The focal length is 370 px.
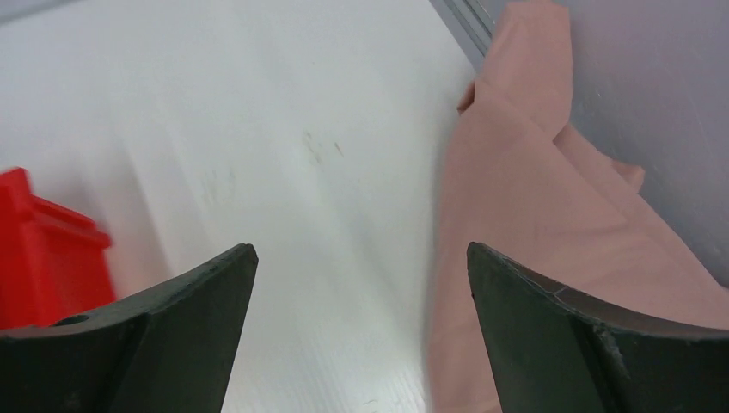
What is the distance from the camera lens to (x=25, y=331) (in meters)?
0.062

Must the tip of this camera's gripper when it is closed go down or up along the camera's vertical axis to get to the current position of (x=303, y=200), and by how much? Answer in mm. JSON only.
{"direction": "up", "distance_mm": 22}

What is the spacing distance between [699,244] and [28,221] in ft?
1.588

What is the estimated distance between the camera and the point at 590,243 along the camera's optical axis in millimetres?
243

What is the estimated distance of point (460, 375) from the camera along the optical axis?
0.791 feet

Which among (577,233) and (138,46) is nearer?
(577,233)

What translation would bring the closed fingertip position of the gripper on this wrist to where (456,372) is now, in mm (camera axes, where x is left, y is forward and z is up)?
(-63, 93, -92)

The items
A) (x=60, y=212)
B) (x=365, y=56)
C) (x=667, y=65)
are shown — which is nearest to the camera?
(x=60, y=212)

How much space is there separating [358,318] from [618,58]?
0.296m

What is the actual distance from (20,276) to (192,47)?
0.771 feet

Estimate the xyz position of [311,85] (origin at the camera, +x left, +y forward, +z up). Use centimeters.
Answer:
(4.7, 34.0, 11.2)

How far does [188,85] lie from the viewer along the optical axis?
0.338 meters

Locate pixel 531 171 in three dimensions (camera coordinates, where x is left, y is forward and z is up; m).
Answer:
(-0.116, 0.254, 0.025)

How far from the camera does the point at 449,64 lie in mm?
350

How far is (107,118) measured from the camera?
0.326 metres

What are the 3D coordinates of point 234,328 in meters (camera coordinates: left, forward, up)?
(0.043, 0.125, -0.041)

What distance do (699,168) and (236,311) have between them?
343mm

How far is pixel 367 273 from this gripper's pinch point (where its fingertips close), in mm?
142

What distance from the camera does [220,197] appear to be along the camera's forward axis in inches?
11.98

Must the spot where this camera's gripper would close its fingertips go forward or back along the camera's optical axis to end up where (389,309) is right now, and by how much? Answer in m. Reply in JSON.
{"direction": "forward", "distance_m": 0.130}

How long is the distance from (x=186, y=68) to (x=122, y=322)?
0.333m

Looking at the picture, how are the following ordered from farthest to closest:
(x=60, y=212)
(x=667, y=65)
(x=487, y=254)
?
(x=667, y=65) → (x=60, y=212) → (x=487, y=254)

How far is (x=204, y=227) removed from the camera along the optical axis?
296 mm

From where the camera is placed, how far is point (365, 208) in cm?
30.4

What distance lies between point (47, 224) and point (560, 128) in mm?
358

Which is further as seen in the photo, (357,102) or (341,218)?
(357,102)
